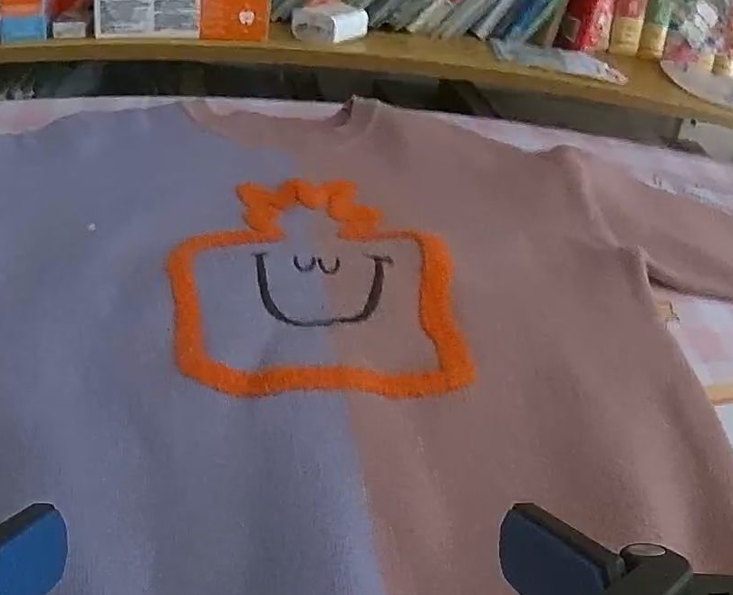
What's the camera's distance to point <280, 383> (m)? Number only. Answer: 0.274
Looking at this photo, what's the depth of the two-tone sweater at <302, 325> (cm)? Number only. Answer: 30.4
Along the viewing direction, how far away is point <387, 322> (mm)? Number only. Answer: 316
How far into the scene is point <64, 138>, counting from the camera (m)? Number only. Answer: 0.412
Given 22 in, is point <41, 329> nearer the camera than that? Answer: Yes.
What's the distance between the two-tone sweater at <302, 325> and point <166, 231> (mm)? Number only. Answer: 99
